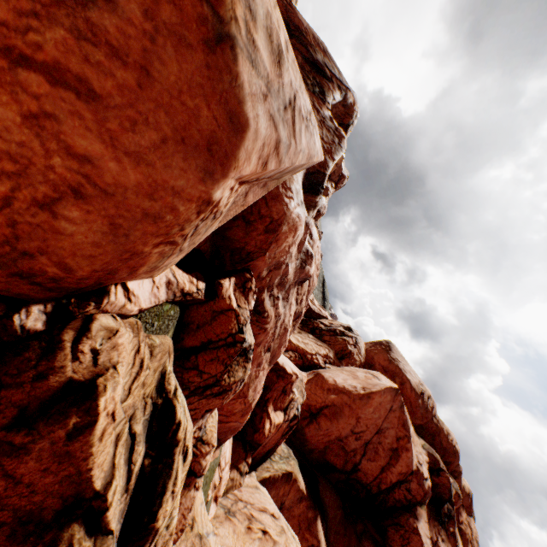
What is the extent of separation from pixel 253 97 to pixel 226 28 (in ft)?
1.30

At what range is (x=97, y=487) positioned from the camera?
2029 millimetres

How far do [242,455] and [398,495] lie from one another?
25.2 meters

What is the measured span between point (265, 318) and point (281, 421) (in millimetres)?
14222

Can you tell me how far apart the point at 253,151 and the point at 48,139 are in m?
1.27

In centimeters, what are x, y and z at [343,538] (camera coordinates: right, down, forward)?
(583, 2212, 2288)

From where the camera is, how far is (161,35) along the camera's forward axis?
144 cm

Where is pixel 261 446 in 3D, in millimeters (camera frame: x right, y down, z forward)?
(-765, 10679, 16875)

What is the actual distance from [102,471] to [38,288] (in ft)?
4.81

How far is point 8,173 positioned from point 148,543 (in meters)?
3.19

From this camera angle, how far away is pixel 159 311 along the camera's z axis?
3.52 meters

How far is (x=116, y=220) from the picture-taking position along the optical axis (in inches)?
71.1

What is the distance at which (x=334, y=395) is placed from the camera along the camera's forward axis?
86.8 ft

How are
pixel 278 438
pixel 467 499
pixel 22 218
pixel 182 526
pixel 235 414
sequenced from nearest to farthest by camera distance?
1. pixel 22 218
2. pixel 182 526
3. pixel 235 414
4. pixel 278 438
5. pixel 467 499

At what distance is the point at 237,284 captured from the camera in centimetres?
486

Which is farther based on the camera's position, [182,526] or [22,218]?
[182,526]

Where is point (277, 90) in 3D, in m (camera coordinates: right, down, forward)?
(0.03, -1.49, 2.22)

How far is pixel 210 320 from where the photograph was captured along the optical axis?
4.34 m

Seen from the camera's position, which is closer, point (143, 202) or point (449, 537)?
point (143, 202)

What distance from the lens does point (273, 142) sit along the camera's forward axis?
232cm

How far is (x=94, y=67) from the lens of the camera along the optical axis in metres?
1.36

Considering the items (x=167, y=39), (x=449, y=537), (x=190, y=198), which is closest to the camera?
(x=167, y=39)
